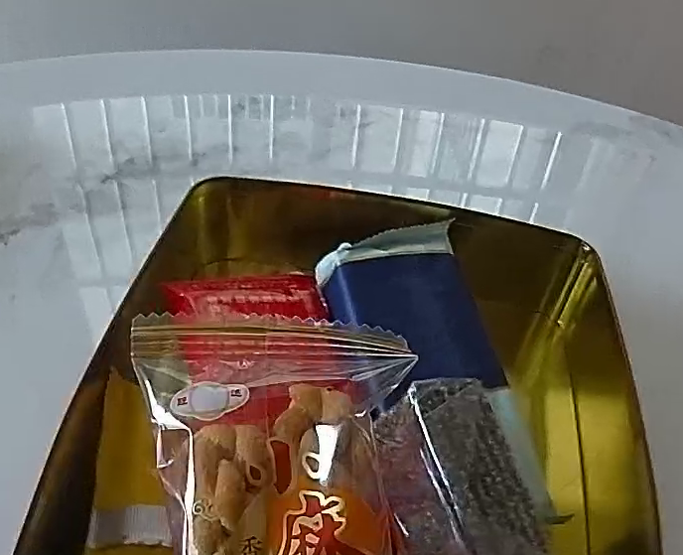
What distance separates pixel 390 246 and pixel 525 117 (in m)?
0.29

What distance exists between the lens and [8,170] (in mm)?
360

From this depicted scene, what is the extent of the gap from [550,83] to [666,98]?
0.27m

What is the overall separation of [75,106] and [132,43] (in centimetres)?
68.8

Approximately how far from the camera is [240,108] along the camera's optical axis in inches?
16.88

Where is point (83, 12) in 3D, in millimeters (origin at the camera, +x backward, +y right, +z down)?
(-969, -439, -508)

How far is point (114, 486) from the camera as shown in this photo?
16.8 centimetres

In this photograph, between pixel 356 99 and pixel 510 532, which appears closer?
pixel 510 532

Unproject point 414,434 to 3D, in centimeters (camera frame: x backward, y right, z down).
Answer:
(-15.7, 2.0, 4.1)

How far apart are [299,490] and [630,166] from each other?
43.3 centimetres

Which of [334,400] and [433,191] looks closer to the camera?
[334,400]

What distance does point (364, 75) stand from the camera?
1.626ft

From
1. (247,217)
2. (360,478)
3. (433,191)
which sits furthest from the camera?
(433,191)

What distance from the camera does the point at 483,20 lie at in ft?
3.39

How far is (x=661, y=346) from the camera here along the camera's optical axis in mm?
289

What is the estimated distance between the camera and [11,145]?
1.264 ft

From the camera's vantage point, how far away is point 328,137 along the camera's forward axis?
405mm

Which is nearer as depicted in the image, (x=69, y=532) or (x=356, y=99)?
(x=69, y=532)

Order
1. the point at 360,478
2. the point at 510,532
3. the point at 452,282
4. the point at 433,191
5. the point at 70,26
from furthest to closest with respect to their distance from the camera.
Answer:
the point at 70,26 → the point at 433,191 → the point at 452,282 → the point at 510,532 → the point at 360,478

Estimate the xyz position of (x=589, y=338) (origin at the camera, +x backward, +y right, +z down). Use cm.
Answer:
(-23.6, 10.1, 2.0)

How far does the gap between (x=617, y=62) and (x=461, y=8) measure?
1.077 feet

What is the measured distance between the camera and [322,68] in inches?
19.78

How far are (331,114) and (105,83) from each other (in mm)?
189
